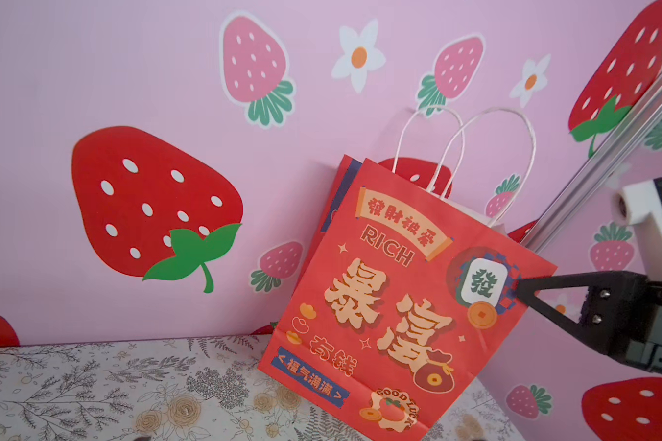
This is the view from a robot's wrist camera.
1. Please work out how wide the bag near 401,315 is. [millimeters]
approx. 213 mm
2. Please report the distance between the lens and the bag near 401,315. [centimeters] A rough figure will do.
approx. 36 cm
